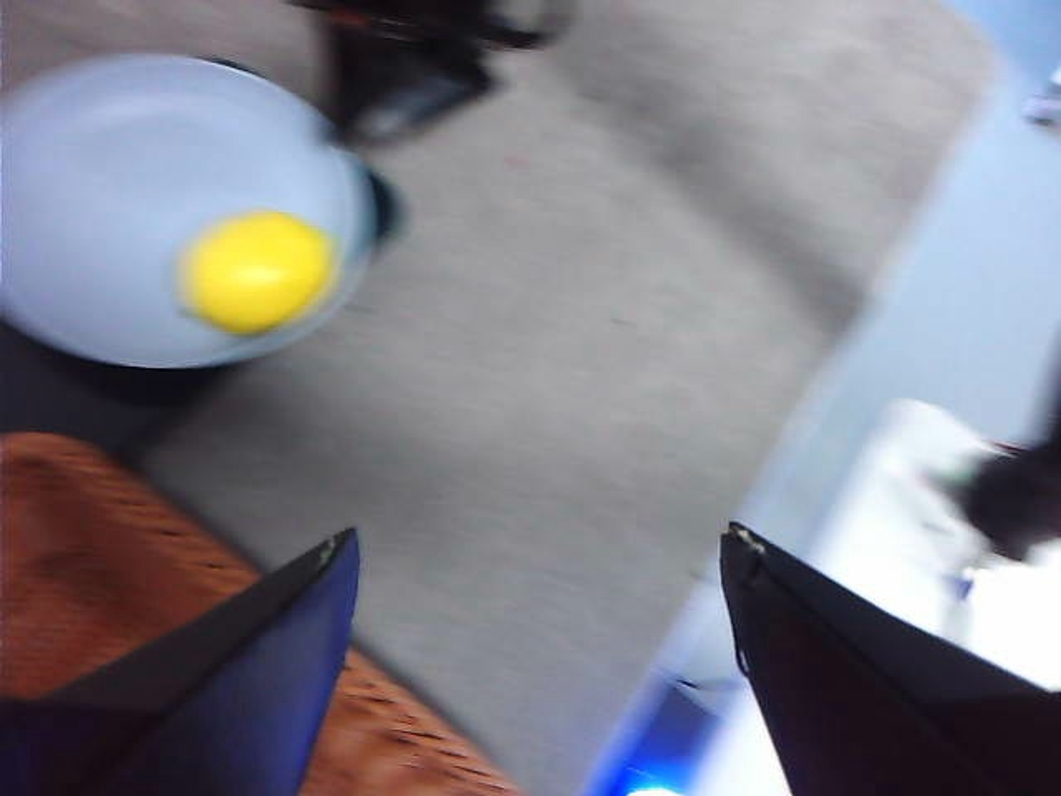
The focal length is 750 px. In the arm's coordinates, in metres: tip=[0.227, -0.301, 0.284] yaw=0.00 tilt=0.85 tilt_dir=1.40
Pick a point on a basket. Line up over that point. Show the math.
Basket: pixel (83, 546)
Spot straight below the gripper: (443, 703)
Gap right in the picture ≈ -0.171 m
Gap up in the picture ≈ 0.064 m
Picture right, in the arm's axes = (cos(yaw), sin(yaw)) = (cos(0.00), sin(0.00)) = (1.000, 0.000)
Picture up, in the arm's axes = (-sin(yaw), cos(yaw)) = (0.000, 1.000)
Move = gap right × picture right + gap up × picture up = -0.171 × (1.000, 0.000) + 0.064 × (0.000, 1.000) = (-0.171, 0.064) m
Target = tip + move = (0.227, -0.301) + (-0.171, 0.064) = (0.056, -0.237) m
Distance to move = √((-0.171)² + 0.064²) = 0.183 m
Already lined up (within 0.02 m)? 0.183 ≥ 0.02, so no
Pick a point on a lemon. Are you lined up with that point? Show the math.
Lemon: pixel (252, 274)
Spot straight below the gripper: (443, 703)
Gap right in the picture ≈ -0.111 m
Gap up in the picture ≈ 0.197 m
Picture right, in the arm's axes = (cos(yaw), sin(yaw)) = (cos(0.00), sin(0.00)) = (1.000, 0.000)
Picture up, in the arm's axes = (-sin(yaw), cos(yaw)) = (0.000, 1.000)
Move = gap right × picture right + gap up × picture up = -0.111 × (1.000, 0.000) + 0.197 × (0.000, 1.000) = (-0.111, 0.197) m
Target = tip + move = (0.227, -0.301) + (-0.111, 0.197) = (0.116, -0.104) m
Distance to move = √((-0.111)² + 0.197²) = 0.226 m
Lined up (within 0.02 m)? 0.226 ≥ 0.02, so no
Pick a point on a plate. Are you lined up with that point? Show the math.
Plate: pixel (100, 181)
Spot straight below the gripper: (443, 703)
Gap right in the picture ≈ -0.216 m
Gap up in the picture ≈ 0.281 m
Picture right, in the arm's axes = (cos(yaw), sin(yaw)) = (cos(0.00), sin(0.00)) = (1.000, 0.000)
Picture up, in the arm's axes = (-sin(yaw), cos(yaw)) = (0.000, 1.000)
Move = gap right × picture right + gap up × picture up = -0.216 × (1.000, 0.000) + 0.281 × (0.000, 1.000) = (-0.216, 0.281) m
Target = tip + move = (0.227, -0.301) + (-0.216, 0.281) = (0.011, -0.020) m
Distance to move = √((-0.216)² + 0.281²) = 0.354 m
Lined up (within 0.02 m)? 0.354 ≥ 0.02, so no
